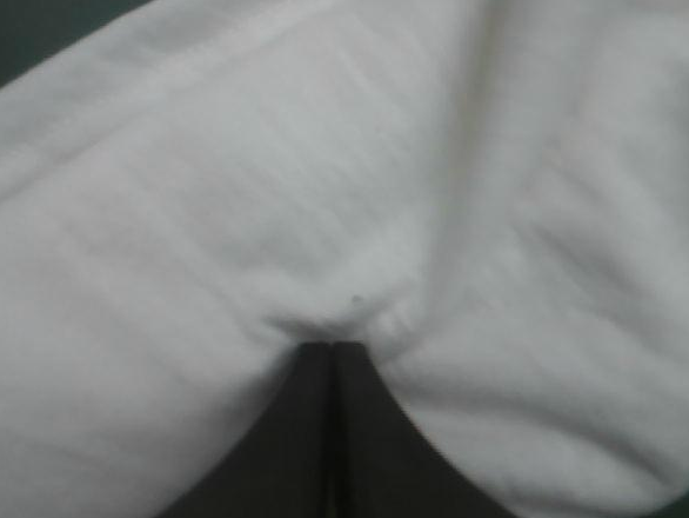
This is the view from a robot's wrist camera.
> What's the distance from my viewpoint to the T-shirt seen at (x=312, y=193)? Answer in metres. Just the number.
0.114
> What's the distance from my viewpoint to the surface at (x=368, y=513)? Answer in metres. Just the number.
0.065
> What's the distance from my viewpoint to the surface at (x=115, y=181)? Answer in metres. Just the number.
0.109
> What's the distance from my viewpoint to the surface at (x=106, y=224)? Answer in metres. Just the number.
0.109
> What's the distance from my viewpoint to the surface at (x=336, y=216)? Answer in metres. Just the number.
0.116
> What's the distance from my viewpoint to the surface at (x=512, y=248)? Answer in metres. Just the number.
0.128
